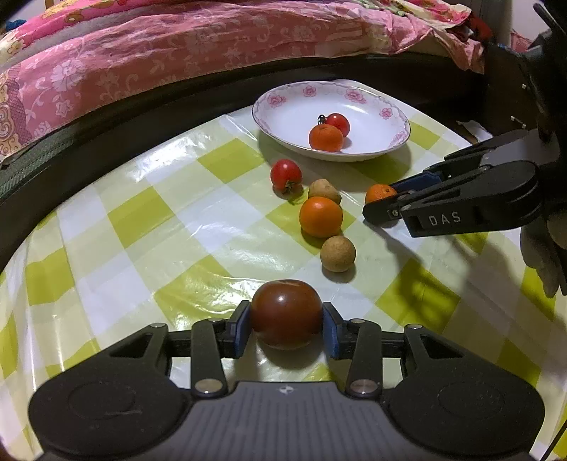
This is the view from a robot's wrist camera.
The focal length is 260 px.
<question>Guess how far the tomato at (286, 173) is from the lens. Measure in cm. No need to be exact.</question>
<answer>I'd say 23 cm.</answer>
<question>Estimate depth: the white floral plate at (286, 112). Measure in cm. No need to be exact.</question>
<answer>It's about 31 cm away.</answer>
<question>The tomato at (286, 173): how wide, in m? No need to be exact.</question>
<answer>Something like 0.03 m.</answer>
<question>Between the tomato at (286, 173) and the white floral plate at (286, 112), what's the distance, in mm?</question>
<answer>Close to 135 mm.</answer>
